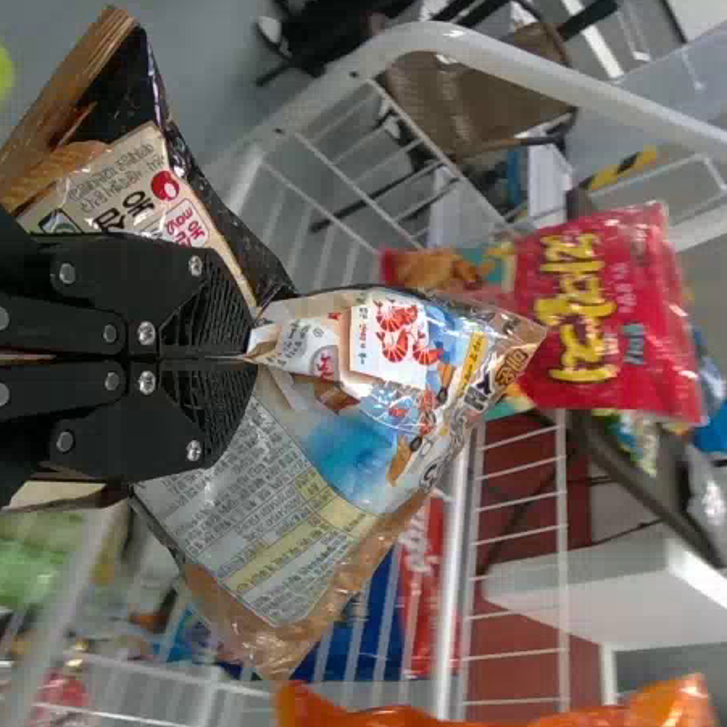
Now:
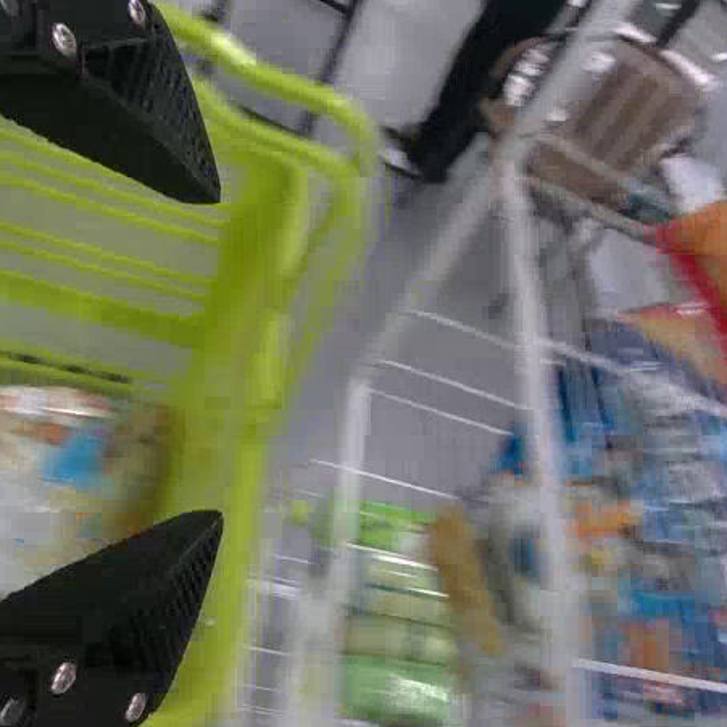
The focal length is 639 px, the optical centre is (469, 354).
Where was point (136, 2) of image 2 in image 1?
on the gripper
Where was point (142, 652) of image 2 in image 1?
on the gripper
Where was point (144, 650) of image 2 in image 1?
on the gripper
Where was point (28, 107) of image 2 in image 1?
on the gripper
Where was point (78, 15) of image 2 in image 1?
on the gripper
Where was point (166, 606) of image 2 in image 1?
on the gripper
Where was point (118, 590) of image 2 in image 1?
on the gripper
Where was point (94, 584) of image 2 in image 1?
on the gripper
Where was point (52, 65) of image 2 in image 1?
on the gripper
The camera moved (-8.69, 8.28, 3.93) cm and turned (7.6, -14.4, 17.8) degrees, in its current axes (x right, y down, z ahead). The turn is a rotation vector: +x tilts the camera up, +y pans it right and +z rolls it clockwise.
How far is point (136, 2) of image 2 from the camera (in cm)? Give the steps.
Match in image 1: it moves with the camera, so can't triangulate
Estimated depth ≈ 11.5 cm
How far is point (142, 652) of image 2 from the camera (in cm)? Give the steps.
Match in image 1: it moves with the camera, so can't triangulate
Estimated depth ≈ 11.4 cm
